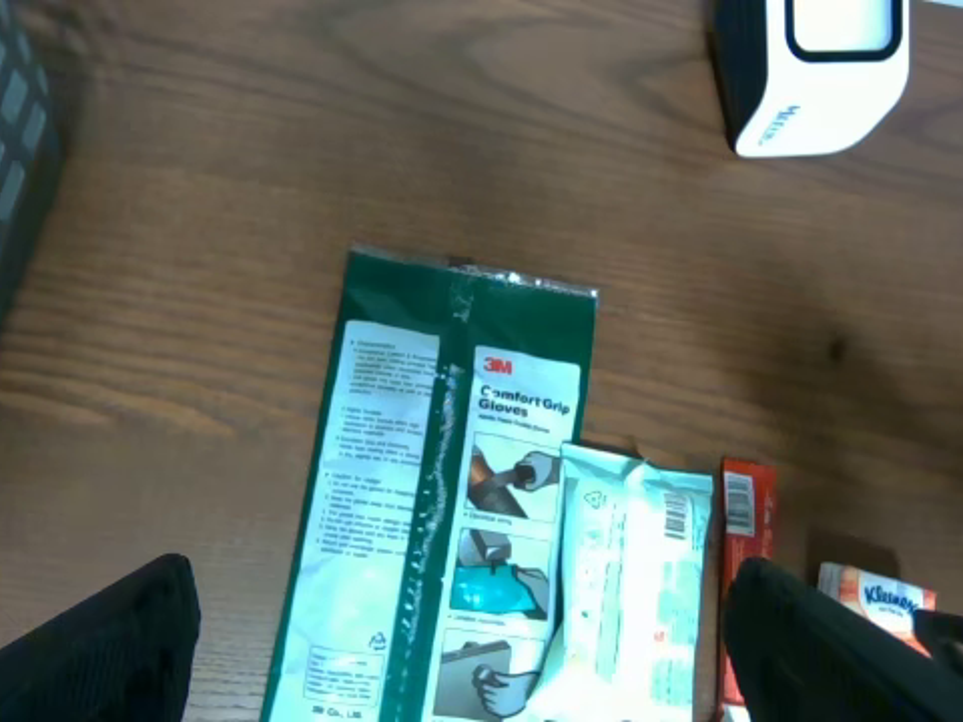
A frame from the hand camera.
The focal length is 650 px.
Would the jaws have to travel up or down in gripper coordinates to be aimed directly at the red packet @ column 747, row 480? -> down
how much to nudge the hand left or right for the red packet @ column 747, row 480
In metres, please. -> 0.160 to the right
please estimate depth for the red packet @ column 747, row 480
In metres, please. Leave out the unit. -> 0.356
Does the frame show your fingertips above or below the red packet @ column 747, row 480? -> below
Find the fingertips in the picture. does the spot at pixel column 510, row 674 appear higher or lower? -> lower
